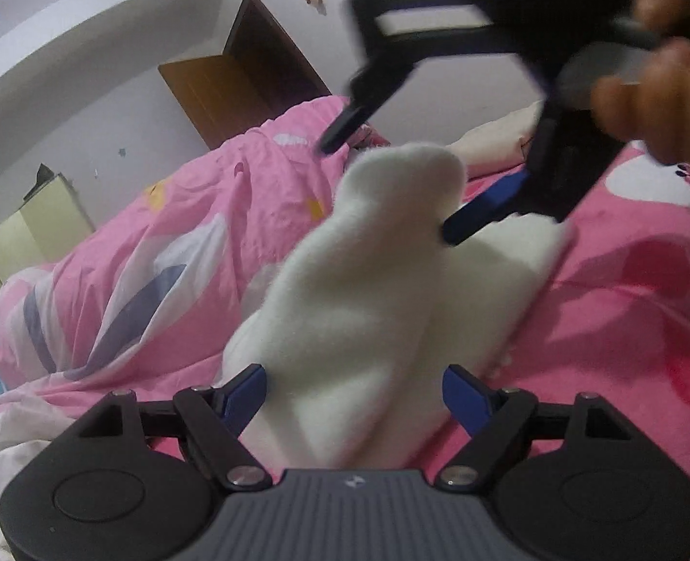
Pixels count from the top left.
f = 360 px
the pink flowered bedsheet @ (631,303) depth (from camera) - 0.15 metres.
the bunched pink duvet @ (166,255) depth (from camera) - 0.48 metres.
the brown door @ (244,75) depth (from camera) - 2.57 metres.
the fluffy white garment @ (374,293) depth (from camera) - 0.17 metres.
